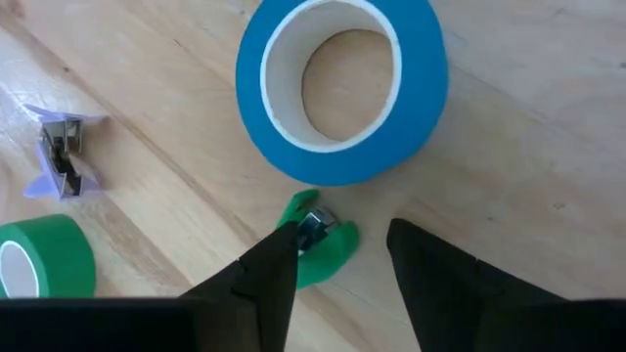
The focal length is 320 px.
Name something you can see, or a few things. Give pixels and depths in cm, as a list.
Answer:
- small green staple remover [318, 244]: 10.8 cm
- blue tape roll [342, 88]: 10.5 cm

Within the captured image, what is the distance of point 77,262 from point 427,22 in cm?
19.9

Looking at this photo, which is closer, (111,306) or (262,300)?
(111,306)

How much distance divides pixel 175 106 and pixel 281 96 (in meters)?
0.06

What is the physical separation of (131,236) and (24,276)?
69mm

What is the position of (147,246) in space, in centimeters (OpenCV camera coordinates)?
(-8.0, 3.3, 15.0)

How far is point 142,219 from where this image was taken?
14.9cm

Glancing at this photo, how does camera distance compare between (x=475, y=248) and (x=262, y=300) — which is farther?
(x=475, y=248)

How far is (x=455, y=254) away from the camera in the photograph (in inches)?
3.03

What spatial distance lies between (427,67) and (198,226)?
10.8 cm

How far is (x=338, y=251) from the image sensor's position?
10.6 centimetres

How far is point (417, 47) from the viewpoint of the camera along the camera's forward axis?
8.2 cm

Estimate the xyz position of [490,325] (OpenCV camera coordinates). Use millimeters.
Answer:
(31, 26, 56)

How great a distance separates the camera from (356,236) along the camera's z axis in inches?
4.29

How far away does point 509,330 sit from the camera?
51 mm

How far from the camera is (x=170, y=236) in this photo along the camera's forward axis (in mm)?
143

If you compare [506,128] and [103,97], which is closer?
[506,128]

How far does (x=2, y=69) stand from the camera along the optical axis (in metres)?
0.17
